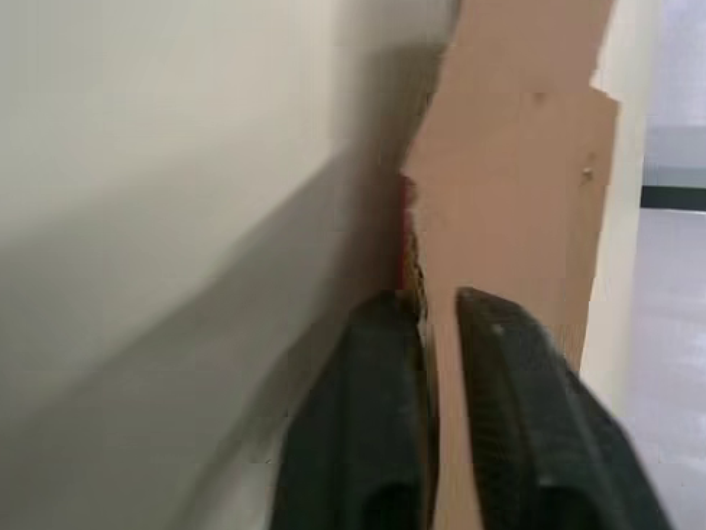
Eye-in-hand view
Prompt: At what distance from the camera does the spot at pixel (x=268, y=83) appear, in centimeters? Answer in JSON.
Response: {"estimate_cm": 7.9}

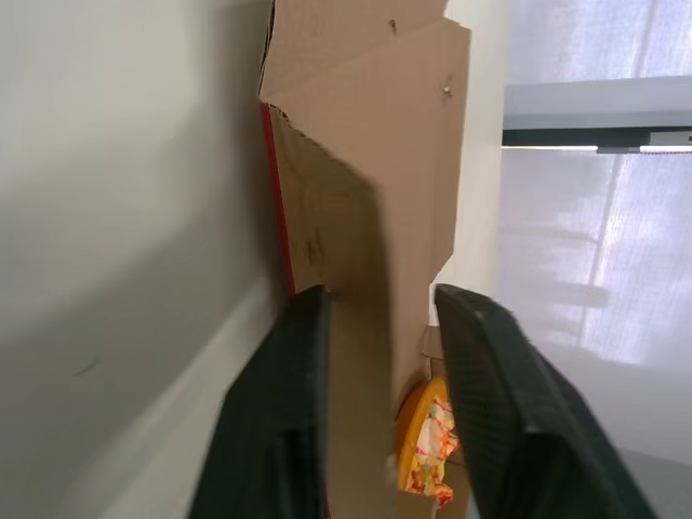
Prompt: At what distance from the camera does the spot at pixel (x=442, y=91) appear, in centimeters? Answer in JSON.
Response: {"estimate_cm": 25.8}

